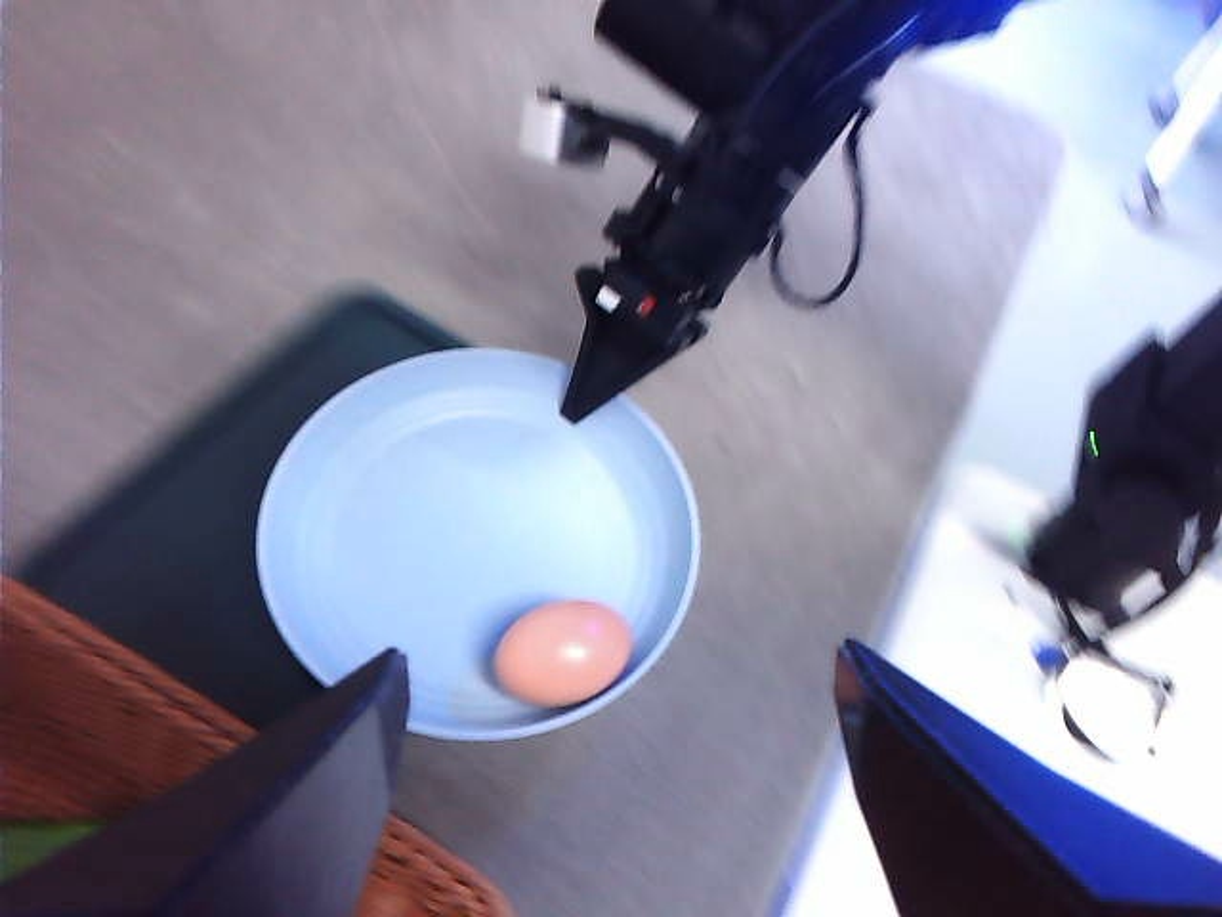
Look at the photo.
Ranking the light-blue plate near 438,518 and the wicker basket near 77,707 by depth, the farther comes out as the light-blue plate.
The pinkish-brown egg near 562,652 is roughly 0.062 meters across.
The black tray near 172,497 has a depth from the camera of 0.461 meters.
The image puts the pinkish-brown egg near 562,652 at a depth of 0.378 meters.
